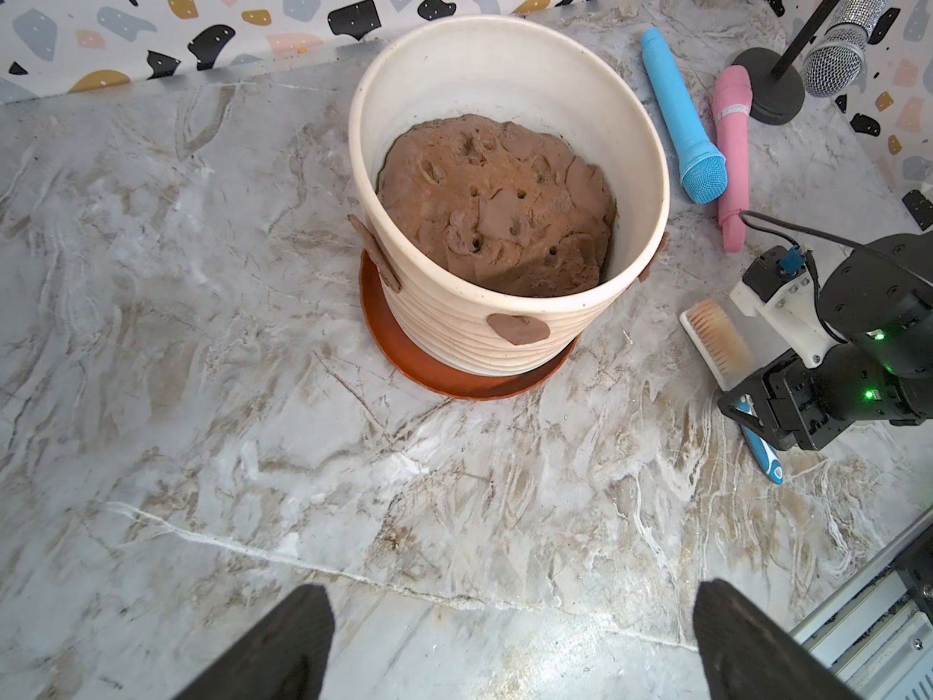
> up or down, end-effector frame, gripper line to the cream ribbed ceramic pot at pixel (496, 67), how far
In the wrist camera image, the vertical offset of the cream ribbed ceramic pot from the gripper's pointing line is 0.143 meters up.
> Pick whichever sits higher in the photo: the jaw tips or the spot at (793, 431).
The spot at (793, 431) is higher in the photo.
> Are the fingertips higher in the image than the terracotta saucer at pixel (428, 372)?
No.
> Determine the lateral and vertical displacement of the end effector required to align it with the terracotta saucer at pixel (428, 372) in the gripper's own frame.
Aligning the claw with the terracotta saucer at pixel (428, 372) in gripper coordinates takes 0.078 meters left and 0.076 meters down.
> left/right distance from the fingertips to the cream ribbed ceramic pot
With respect to the gripper tips, the lateral displacement of the cream ribbed ceramic pot is 0.014 meters left.
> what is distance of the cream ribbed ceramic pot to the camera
The range from the camera to the cream ribbed ceramic pot is 0.303 meters.
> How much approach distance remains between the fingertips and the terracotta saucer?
The approach depth from the fingertips to the terracotta saucer is about 0.263 meters.
